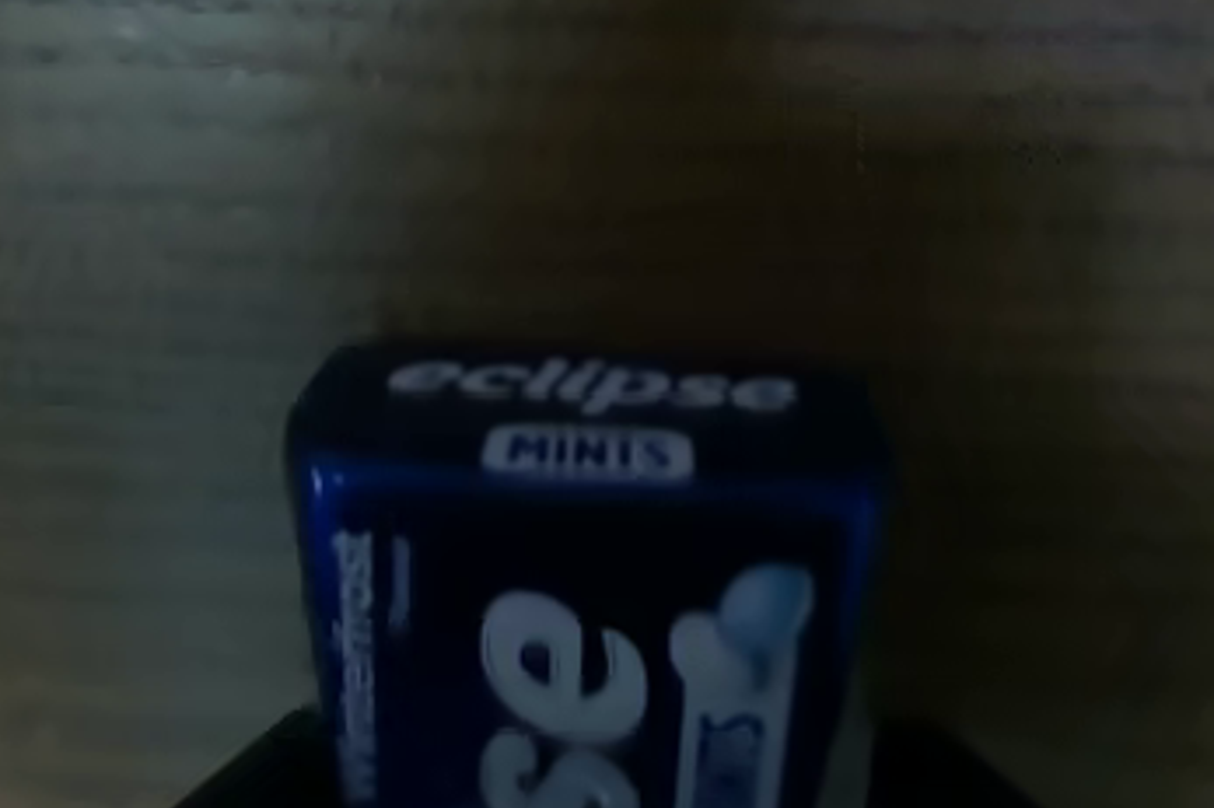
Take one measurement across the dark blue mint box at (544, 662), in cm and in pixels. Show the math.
True span ≈ 3.3 cm
Edges: (316, 662), (848, 662)
Apparent span = 848 - 316 = 532 px
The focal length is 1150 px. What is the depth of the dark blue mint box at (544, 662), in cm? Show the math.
Depth = focal length × true span / apparent span = 1150 × 3.3 / 532 = 7.1 cm
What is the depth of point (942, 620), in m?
0.096
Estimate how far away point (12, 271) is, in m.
0.087
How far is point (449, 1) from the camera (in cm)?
7.9
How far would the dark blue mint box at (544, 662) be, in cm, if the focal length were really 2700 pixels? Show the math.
Depth = focal length × true span / apparent span = 2700 × 3.3 / 532 = 16.7 cm
